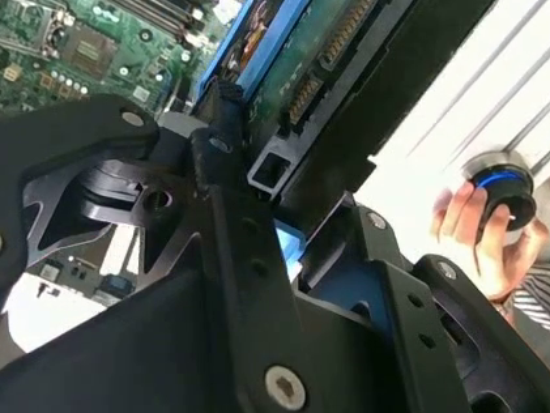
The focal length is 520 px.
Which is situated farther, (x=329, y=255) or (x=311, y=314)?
(x=329, y=255)

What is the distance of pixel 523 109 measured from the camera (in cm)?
49.7

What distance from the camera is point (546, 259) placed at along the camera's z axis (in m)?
0.883

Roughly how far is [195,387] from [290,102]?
0.071m

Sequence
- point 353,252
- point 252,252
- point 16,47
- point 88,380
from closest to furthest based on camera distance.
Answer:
point 88,380
point 252,252
point 353,252
point 16,47

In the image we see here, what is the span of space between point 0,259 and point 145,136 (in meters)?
0.045

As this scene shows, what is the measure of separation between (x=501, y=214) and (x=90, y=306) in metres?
0.365

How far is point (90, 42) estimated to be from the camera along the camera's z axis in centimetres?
43.1

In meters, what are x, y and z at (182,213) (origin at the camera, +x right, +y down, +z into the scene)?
(-0.019, 0.001, 0.107)

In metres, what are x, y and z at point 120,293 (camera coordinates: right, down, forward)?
(-0.126, 0.071, 0.422)

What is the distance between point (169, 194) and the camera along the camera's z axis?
10.7 cm

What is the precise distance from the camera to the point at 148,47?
437 millimetres

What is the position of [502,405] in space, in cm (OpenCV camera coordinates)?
(4.1, 3.6, 10.1)

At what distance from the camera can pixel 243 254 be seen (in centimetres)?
8.3

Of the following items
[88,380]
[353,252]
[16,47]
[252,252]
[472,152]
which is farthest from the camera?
[472,152]

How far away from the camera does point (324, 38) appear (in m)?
0.114

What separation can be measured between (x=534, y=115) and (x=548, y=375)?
0.461 metres

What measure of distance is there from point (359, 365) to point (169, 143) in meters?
0.062

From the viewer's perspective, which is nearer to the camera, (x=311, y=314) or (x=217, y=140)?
(x=311, y=314)

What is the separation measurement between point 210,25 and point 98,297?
0.242 m

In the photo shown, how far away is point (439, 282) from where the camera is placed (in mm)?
118

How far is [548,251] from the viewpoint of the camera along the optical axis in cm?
87.2

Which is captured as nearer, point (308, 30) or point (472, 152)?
point (308, 30)
